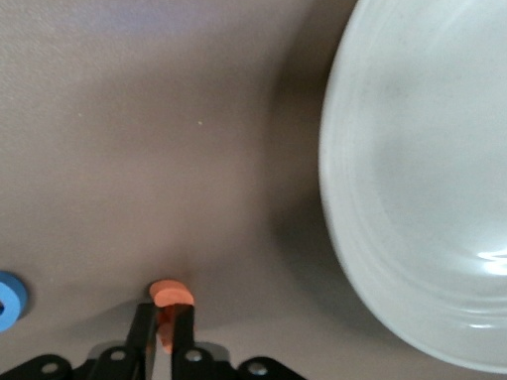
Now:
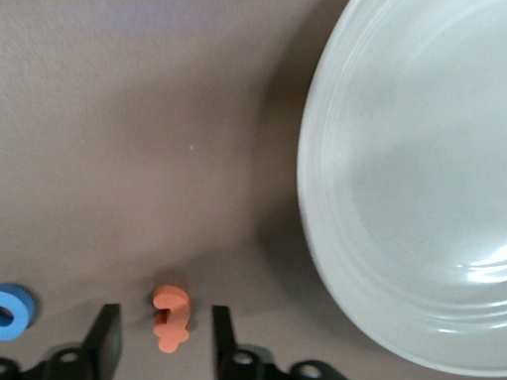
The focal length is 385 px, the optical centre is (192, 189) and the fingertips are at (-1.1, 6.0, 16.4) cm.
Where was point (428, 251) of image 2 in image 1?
[451, 239]
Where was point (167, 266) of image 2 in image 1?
[169, 260]
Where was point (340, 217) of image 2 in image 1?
[361, 203]
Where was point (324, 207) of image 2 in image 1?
[345, 192]
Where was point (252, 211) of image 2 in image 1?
[265, 202]
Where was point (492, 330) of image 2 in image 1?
out of view
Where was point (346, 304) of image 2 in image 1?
[367, 295]
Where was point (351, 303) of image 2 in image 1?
[372, 294]
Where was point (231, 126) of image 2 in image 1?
[239, 118]
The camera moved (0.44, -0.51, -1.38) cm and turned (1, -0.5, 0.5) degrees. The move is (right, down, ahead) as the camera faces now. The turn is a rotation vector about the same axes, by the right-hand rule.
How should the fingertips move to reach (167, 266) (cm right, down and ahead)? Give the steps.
In image 1: (169, 260)
Lens distortion: small
Without the rotation = (169, 260) rotated by (-1, 0.5, -0.5) degrees = (173, 267)
Shift in x = 173 − 167 = 6 px, too small to triangulate
Depth by eye ≈ 17.3 cm
Right of the camera = (x − centre x) × depth ÷ focal length = (167 − 192) × 17.3 ÷ 385 = -1.1 cm
Down from the camera = (y − centre y) × depth ÷ focal length = (266 − 189) × 17.3 ÷ 385 = 3.5 cm
From the fingertips = (right, down, depth) − fingertips = (-1.1, 3.5, 17.3) − (-1.1, 6.0, 16.4) = (0.0, -2.5, 0.9) cm
If I closed now, would that point be between the fingertips? no
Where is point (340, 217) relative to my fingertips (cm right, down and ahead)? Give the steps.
In image 1: (361, 203)
Lens distortion: small
Without the rotation = (361, 203) rotated by (-1, 0.5, -0.5) degrees = (365, 208)
Shift in x = 365 − 340 = 25 px
Pixels from centre = 365 − 192 = 173 px
Depth = (focal length × move right − pixels from centre × move ahead) ÷ shift = (385 × 0.44 − 173 × (-1.38)) ÷ 25 = (169.4 − (-238.74)) ÷ 25 = 408.14 ÷ 25 = 16.3 cm
Right of the camera = (x − centre x) × depth ÷ focal length = (340 − 192) × 16.3 ÷ 385 = 6.3 cm
Down from the camera = (y − centre y) × depth ÷ focal length = (217 − 189) × 16.3 ÷ 385 = 1.2 cm
From the fingertips = (right, down, depth) − fingertips = (6.3, 1.2, 16.3) − (-1.1, 6.0, 16.4) = (7.4, -4.8, -0.1) cm
If I closed now, would that point be between the fingertips? no
